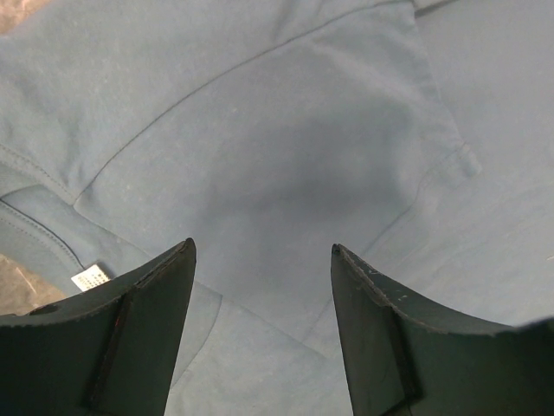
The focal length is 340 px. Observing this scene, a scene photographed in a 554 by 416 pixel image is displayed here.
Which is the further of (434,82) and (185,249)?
(434,82)

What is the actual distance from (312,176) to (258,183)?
3.5cm

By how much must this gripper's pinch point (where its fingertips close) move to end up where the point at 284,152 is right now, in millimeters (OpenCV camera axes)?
(11, -55, 67)

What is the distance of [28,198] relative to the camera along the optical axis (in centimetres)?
20.3

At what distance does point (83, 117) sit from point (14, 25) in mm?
57

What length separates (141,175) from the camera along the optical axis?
20.8cm

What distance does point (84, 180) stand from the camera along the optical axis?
0.20 m

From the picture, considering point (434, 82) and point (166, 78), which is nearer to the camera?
point (166, 78)

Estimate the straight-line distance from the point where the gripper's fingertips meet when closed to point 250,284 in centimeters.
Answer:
9.4

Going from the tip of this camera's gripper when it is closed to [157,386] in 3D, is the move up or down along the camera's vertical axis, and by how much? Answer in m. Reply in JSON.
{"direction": "down", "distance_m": 0.038}

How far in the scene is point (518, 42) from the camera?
218 mm

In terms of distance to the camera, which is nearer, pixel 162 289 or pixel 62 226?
pixel 162 289

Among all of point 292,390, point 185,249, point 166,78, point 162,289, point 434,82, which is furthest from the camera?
point 292,390

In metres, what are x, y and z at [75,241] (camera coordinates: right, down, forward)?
(-0.128, 0.020, 0.215)

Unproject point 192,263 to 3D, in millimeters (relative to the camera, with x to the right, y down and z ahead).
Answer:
(-36, 23, 147)

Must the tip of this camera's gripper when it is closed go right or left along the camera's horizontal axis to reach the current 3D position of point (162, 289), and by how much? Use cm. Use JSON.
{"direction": "left", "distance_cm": 3.0}

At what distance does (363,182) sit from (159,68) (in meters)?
0.14

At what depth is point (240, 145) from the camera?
211 mm

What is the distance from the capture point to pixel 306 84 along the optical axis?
0.680 ft

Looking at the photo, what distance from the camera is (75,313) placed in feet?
0.23

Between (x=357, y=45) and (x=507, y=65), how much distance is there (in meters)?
0.10

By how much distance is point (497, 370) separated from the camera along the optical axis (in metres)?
0.04

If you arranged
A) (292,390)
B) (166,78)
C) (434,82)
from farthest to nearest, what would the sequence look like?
(292,390)
(434,82)
(166,78)

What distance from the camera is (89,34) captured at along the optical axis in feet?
0.62

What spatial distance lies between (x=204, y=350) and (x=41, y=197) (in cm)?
14.8

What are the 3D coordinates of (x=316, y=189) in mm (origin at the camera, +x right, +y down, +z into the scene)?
(27, -14, 225)
